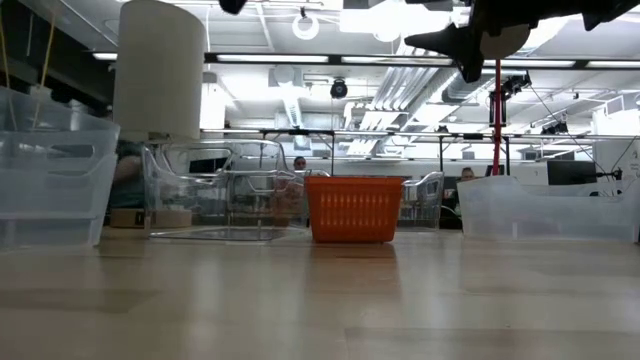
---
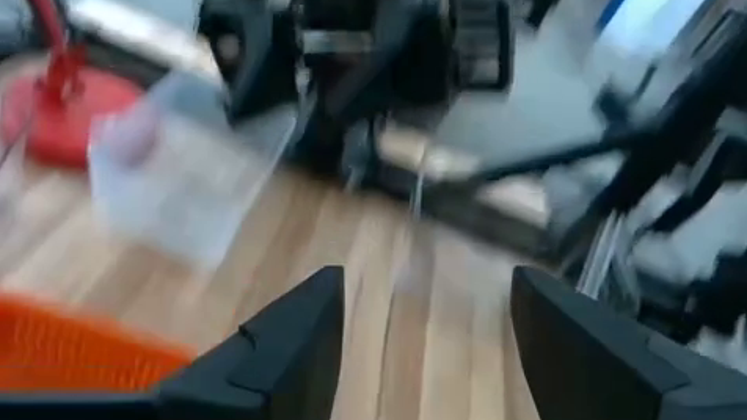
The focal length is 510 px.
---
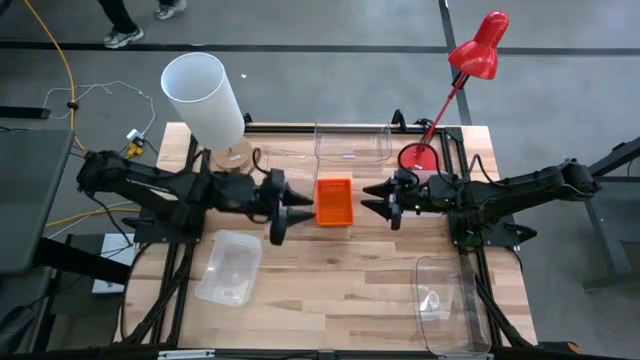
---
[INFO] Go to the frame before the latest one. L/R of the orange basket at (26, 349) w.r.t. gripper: left
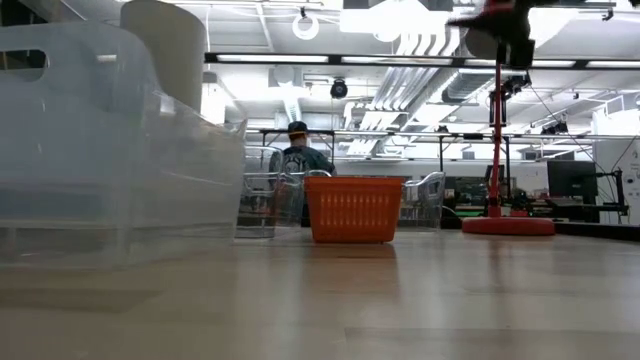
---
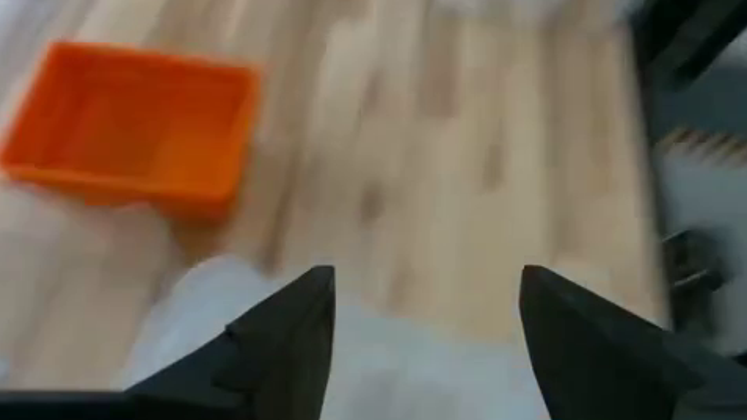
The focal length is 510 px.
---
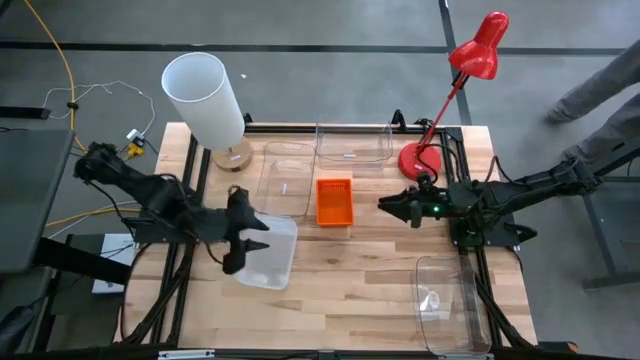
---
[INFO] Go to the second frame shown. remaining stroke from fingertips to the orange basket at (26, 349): 0.19m
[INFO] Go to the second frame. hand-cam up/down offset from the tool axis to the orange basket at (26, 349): 0.16m down
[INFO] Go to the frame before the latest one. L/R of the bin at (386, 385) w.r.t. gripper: left
